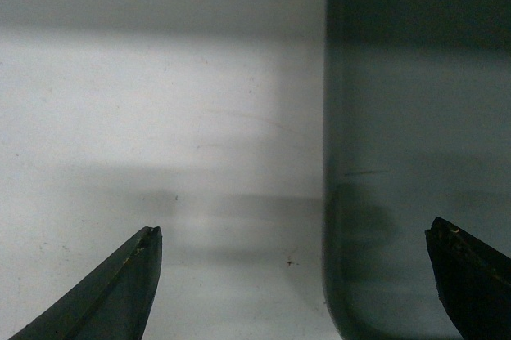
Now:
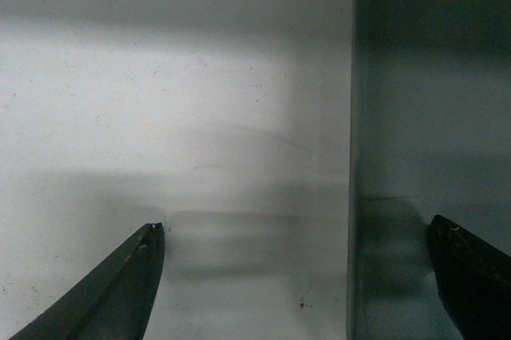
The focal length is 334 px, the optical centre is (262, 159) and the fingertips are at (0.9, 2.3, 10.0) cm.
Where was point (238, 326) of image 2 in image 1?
[234, 285]
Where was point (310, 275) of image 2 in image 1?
[296, 236]
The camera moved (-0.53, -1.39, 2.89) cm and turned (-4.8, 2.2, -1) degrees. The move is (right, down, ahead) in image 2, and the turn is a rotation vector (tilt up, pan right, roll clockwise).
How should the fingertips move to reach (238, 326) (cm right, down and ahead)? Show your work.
Match in image 1: (234, 285)
Lens distortion: small
Corrected for the turn = (234, 285) rotated by (4.8, -2.2, 1) degrees = (220, 254)
Shift in y = 254 - 326 = -72 px
Pixels from centre = 254 - 159 = 95 px
Depth = (focal length * move down - pixels from centre * move ahead) / shift = (334 * (-1.39) - 95 * 2.89) / (-72) = (-464.26 - 274.55) / (-72) = -738.81 / (-72) = 10.3 cm
Right of the camera = (x - centre x) * depth / focal length = (238 - 262) * 10.3 / 334 = -0.7 cm
Down from the camera = (y - centre y) * depth / focal length = (326 - 159) * 10.3 / 334 = 5.2 cm
Offset = (right, down, depth) - fingertips = (-0.7, 5.2, 10.3) - (0.9, 2.3, 10.0) = (-1.6, 2.9, 0.3) cm
Would the fingertips close on that exact spot? no
